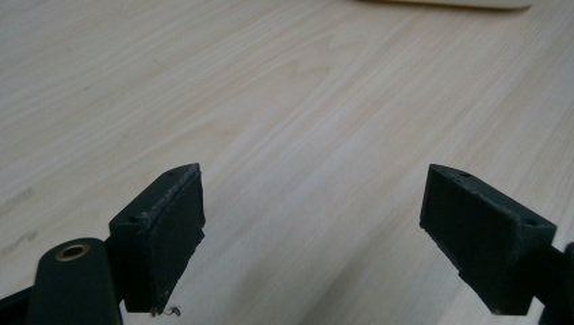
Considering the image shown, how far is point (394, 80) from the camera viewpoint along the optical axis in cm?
19.4

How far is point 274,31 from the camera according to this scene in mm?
229

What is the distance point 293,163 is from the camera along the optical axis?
16.2 centimetres

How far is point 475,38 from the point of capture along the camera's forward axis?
0.216 m

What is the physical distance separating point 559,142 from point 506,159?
0.034 meters

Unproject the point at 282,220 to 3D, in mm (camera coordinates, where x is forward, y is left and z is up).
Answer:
(144, 2, -29)

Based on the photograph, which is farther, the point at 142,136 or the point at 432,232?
the point at 142,136

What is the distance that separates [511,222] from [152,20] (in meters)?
0.275

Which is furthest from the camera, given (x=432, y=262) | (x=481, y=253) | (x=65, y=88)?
(x=65, y=88)

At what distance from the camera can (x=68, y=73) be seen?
211 millimetres

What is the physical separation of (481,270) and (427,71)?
15.9 cm

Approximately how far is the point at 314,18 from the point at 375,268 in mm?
196

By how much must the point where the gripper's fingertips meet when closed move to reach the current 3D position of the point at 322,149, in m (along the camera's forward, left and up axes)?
(0.054, -0.010, 0.014)

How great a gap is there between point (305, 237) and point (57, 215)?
128 millimetres

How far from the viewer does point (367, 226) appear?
14.1cm

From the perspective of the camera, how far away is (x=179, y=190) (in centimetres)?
8.2

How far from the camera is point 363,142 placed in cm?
16.8

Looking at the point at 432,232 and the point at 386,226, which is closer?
the point at 432,232

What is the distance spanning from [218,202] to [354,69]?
12.8 centimetres

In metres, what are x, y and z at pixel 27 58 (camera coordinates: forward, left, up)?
(0.222, 0.197, 0.079)

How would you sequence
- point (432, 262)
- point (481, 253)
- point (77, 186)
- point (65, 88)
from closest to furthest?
point (481, 253), point (432, 262), point (77, 186), point (65, 88)

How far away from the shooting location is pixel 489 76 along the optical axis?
193 millimetres

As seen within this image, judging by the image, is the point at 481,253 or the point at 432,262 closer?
the point at 481,253

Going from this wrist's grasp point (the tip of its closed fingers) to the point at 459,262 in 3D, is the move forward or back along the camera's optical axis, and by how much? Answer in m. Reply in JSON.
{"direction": "back", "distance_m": 0.030}

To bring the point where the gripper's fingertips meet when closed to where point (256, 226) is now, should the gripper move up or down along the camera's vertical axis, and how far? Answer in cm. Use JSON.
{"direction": "down", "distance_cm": 2.5}

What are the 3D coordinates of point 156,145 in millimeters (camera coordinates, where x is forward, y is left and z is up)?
(172, 76, 10)

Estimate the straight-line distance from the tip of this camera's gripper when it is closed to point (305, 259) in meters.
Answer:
0.043
